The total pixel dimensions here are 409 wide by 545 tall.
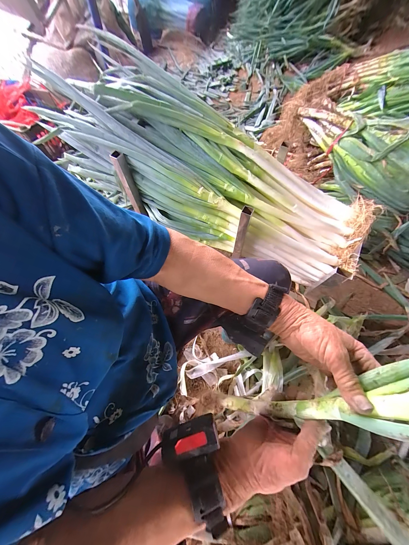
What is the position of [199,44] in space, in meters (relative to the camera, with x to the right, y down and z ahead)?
(-0.038, -1.736, 1.527)

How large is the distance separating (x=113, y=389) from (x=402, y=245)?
108.2 centimetres

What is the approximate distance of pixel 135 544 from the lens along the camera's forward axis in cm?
19.4

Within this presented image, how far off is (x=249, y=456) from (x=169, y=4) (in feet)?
8.518

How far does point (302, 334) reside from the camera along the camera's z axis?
0.834ft

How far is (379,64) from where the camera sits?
935mm

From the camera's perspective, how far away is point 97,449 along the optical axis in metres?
0.264

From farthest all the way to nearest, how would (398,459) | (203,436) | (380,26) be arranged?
(380,26), (398,459), (203,436)

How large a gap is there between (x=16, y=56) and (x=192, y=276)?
6.733 feet

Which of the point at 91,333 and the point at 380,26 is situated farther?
the point at 380,26

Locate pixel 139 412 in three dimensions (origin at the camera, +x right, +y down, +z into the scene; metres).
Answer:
(-0.102, 0.222, 0.317)

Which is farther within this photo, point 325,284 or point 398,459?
point 398,459

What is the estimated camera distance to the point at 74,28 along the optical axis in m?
1.229

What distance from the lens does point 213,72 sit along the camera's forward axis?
1.296m

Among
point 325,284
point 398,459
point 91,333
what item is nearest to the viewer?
point 91,333

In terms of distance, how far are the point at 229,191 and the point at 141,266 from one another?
0.393 m

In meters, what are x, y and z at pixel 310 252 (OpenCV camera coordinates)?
(0.286, -0.055, 0.542)

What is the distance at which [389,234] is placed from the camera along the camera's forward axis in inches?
31.27

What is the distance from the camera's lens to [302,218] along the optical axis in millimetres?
560

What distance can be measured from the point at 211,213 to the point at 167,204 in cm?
13.7

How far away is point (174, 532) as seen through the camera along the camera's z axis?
0.206m

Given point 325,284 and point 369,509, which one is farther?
point 325,284

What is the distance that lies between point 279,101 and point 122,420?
165.1cm
